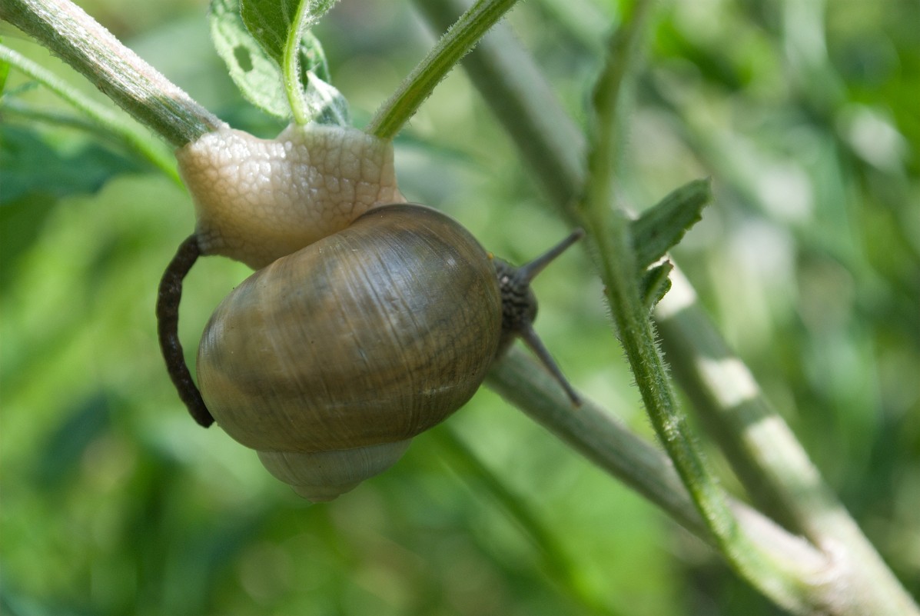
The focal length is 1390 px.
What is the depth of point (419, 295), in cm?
13.7
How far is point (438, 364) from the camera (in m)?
0.137
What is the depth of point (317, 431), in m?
0.138
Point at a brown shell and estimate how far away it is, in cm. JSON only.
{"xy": [355, 335], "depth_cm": 13.5}
